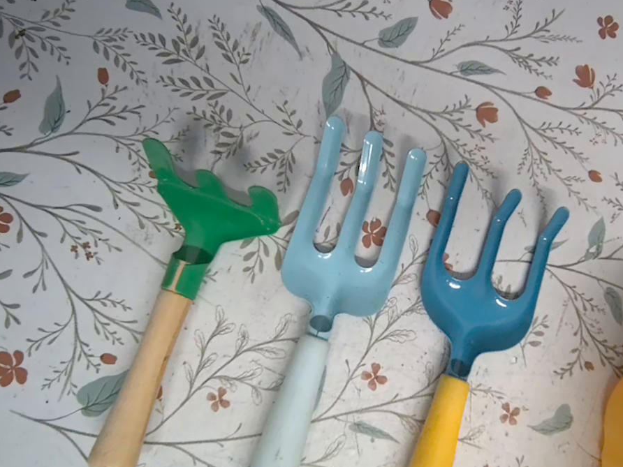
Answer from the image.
Question: Along the viewing direction, how far away is the surface at (49, 271)? Answer in a sentence.
Answer: The photo places the surface at (49, 271) at a depth of 11.1 inches.

Question: From where this photo was taken, how far away is the surface at (275, 58)? Tell me briefly.
Answer: The surface at (275, 58) sits 12.0 inches from the camera.

Question: The surface at (209, 368) is how far from the camera? Answer in a sentence.
Answer: The distance from the camera to the surface at (209, 368) is 10.5 inches.

Question: How far is the surface at (275, 58) from the surface at (49, 271)? Answer in a sentence.
Answer: From the surface at (275, 58) to the surface at (49, 271) it is 6.8 inches.

Question: Depth estimate for the surface at (1, 389), please. Answer in a sentence.
Answer: The z-distance from the camera to the surface at (1, 389) is 10.6 inches.

